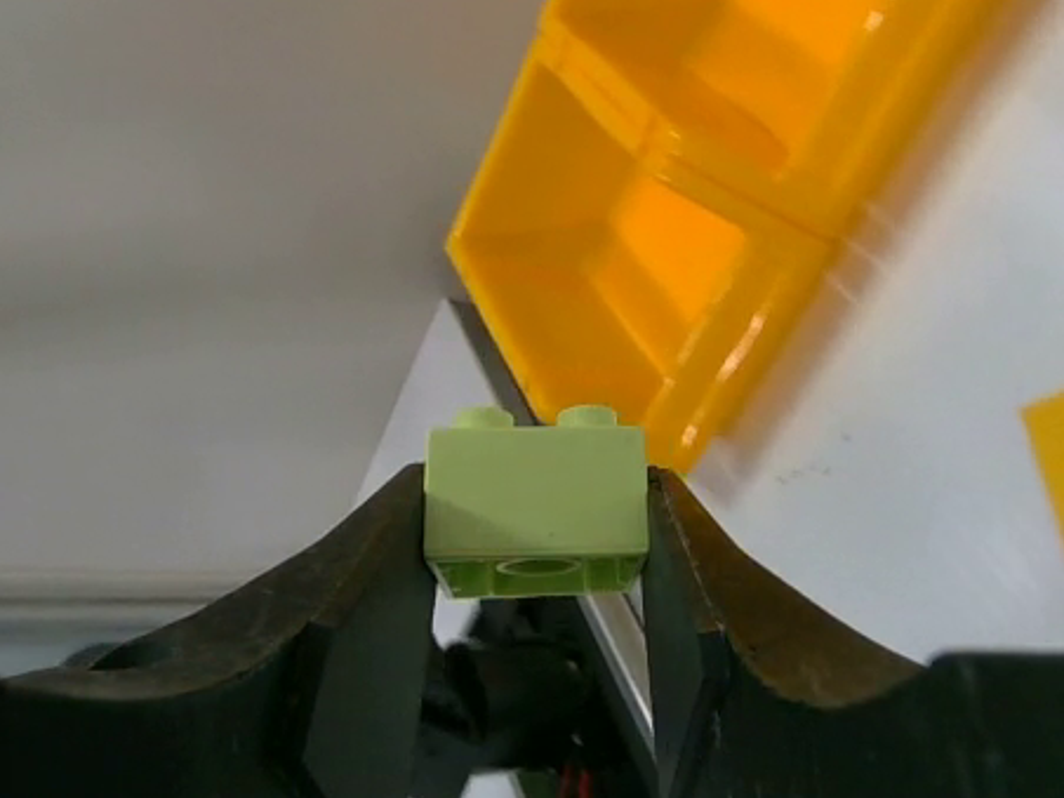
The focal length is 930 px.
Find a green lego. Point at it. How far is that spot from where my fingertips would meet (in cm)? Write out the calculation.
Where the fingertips would meet: pixel (539, 491), depth ≈ 14.9 cm
Green lego: pixel (533, 507), depth ≈ 12.9 cm
Forward = object depth - fingertip depth = 12.9 - 14.9 = -2.0 cm
Right of the fingertips ≈ 0.0 cm
Down from the fingertips ≈ 0.0 cm
Straight-line distance = √(forward² + right² + down²) = √((-2.0)² + 0.0² + 0.0²) = 2.0 cm
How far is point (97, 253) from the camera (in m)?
0.542
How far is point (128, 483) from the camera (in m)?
0.650
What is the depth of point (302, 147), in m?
0.548
